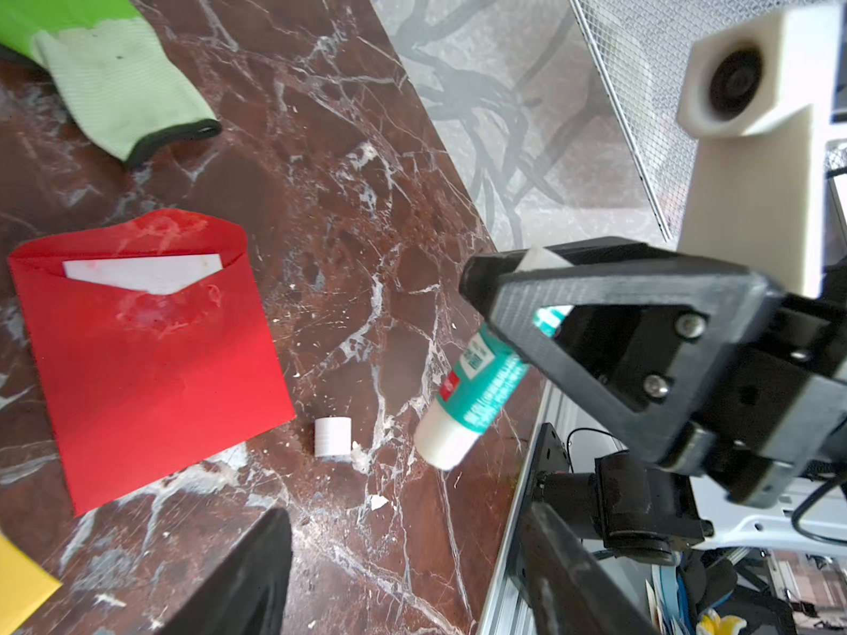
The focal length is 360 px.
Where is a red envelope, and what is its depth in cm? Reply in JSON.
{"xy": [153, 361], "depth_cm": 18.8}
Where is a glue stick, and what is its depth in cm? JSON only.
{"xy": [475, 386], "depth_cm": 13.1}
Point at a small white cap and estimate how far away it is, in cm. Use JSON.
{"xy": [333, 438], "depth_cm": 23.4}
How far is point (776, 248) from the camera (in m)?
0.12
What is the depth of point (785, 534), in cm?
29.2
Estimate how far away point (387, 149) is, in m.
0.41
